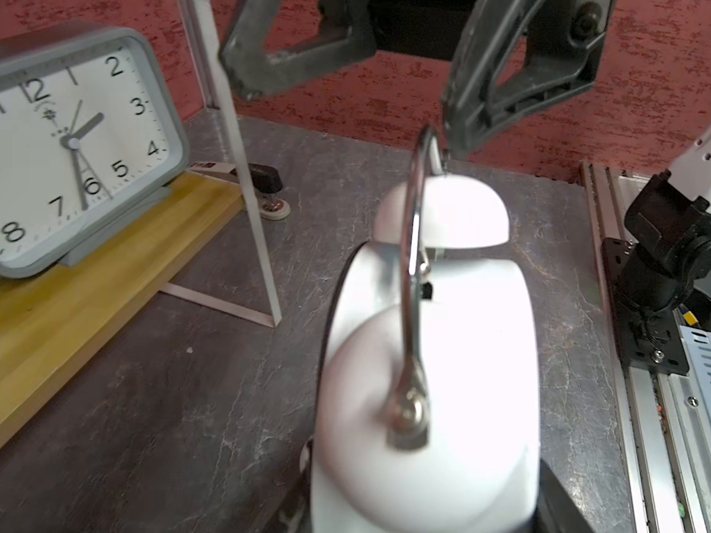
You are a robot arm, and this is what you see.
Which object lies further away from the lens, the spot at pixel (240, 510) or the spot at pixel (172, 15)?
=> spot at pixel (172, 15)
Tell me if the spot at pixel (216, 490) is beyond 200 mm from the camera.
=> Yes
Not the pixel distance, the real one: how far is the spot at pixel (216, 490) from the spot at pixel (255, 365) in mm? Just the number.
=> 107
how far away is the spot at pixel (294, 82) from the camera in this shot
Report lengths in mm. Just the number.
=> 142
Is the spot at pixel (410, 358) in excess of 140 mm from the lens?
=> No
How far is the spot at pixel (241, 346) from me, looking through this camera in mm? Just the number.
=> 437
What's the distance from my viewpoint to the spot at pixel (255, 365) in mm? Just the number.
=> 421
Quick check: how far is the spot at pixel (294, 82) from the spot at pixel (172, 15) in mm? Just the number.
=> 753
